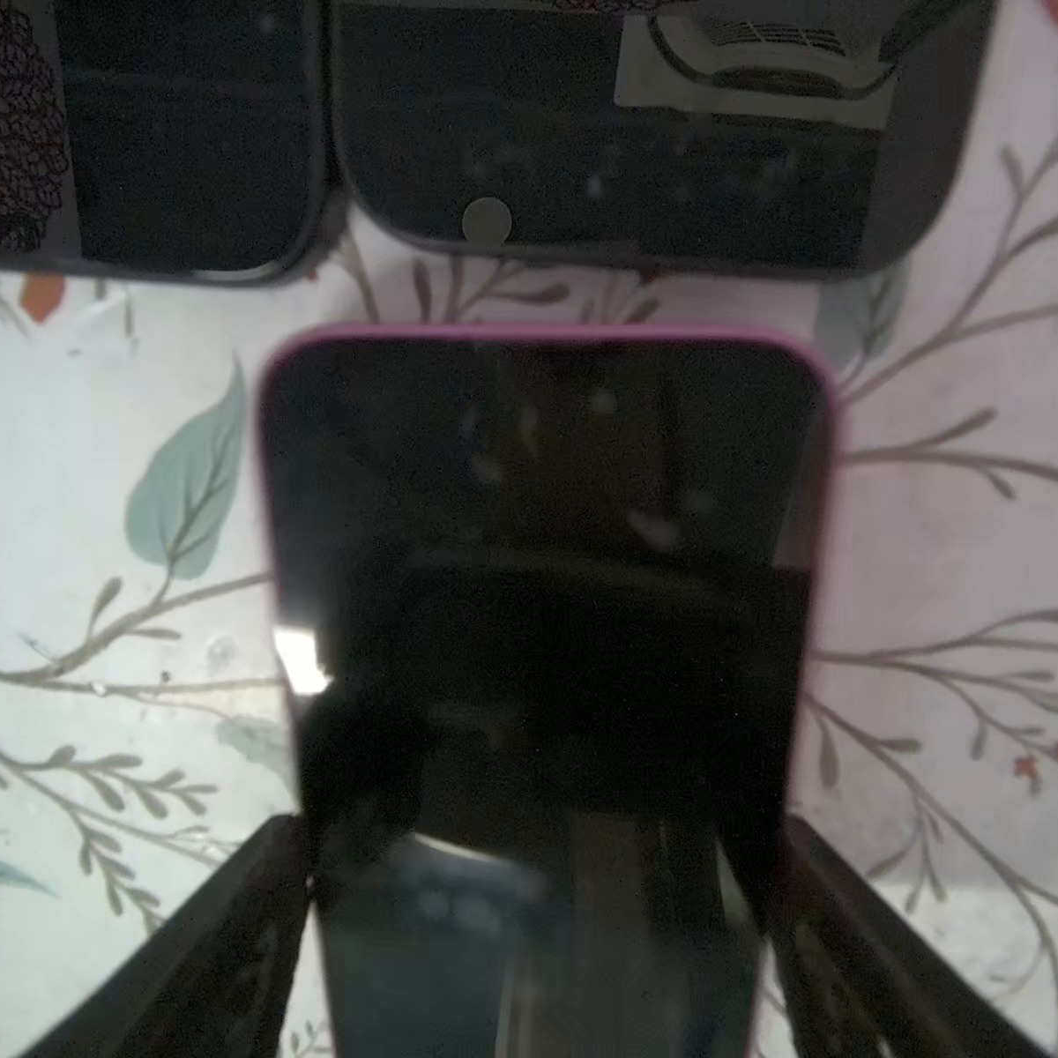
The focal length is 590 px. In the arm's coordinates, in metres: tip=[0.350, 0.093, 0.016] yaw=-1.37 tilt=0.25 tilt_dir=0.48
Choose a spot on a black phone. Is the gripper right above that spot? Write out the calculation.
Black phone: at (633, 134)
Going straight down, the gripper lands at: (530, 850)
Error right in the image ≈ 0.012 m
Error up in the image ≈ 0.094 m
Image right, in the arm's axes = (cos(yaw), sin(yaw)) = (cos(-1.37), sin(-1.37)) = (0.199, -0.980)
Image up, in the arm's axes = (-sin(yaw), cos(yaw)) = (0.980, 0.199)
Move = error right × image right + error up × image up = 0.012 × (0.199, -0.980) + 0.094 × (0.980, 0.199) = (0.095, 0.007) m
Goal = tip + move = (0.350, 0.093) + (0.095, 0.007) = (0.445, 0.100) m
Distance to move = √(0.095² + 0.007²) = 0.095 m
Lined up (within 0.02 m)? 0.095 ≥ 0.02, so no
